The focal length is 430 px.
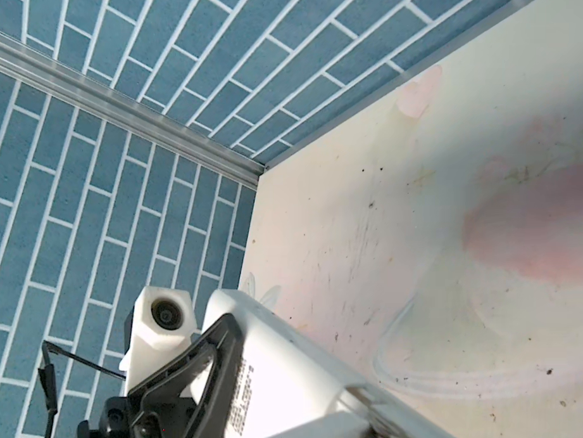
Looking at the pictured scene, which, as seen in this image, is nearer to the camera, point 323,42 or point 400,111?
point 400,111

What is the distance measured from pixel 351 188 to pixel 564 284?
9.97 inches

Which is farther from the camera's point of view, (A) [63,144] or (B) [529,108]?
(A) [63,144]

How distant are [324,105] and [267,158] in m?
0.175

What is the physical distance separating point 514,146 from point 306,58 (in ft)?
0.889

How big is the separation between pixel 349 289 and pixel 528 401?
20.0cm

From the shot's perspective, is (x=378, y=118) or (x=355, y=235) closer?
(x=355, y=235)

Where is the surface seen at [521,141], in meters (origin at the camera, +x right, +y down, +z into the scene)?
(0.171, -0.050, 0.367)

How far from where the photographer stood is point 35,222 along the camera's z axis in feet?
1.859

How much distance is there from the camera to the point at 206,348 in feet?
0.521

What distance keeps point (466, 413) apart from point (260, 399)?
0.232 m

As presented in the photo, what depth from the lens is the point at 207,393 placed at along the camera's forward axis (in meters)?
0.150

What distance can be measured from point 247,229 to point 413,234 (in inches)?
15.74

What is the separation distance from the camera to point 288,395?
126 millimetres

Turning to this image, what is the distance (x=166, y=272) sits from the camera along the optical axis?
0.665 metres

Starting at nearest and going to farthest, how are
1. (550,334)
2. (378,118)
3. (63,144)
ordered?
(550,334)
(378,118)
(63,144)

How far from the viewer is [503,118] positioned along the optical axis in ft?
1.270

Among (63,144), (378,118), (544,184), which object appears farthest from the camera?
(63,144)

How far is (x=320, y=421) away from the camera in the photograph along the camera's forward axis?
0.335 feet

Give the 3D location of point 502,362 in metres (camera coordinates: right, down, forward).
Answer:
(0.144, 0.094, 0.306)

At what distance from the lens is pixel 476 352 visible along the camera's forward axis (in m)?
0.322

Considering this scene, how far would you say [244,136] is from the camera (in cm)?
71.8

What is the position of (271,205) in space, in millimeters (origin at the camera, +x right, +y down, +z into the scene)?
(-31, -14, 663)
